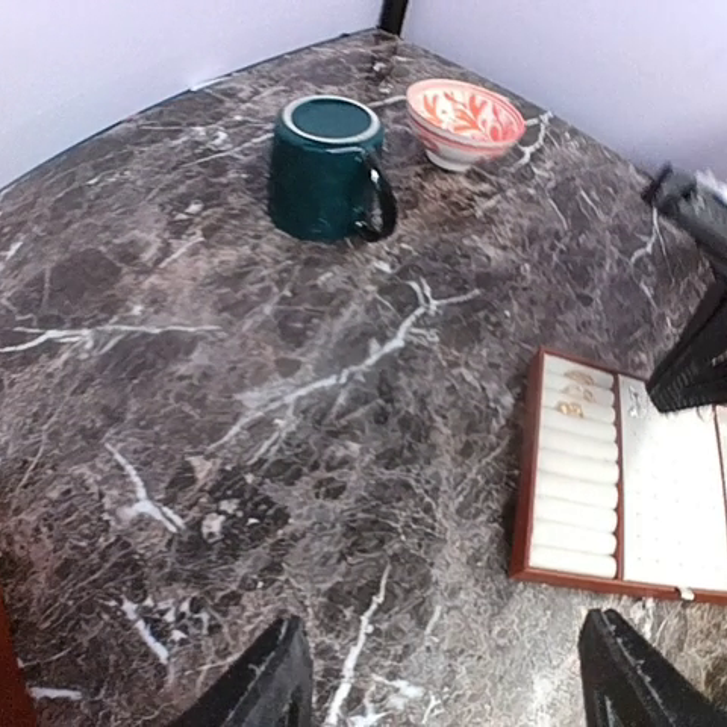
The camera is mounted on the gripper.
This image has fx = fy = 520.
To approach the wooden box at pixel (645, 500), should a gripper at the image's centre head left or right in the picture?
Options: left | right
right
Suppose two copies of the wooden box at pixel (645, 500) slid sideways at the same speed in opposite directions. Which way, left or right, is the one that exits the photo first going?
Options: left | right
right
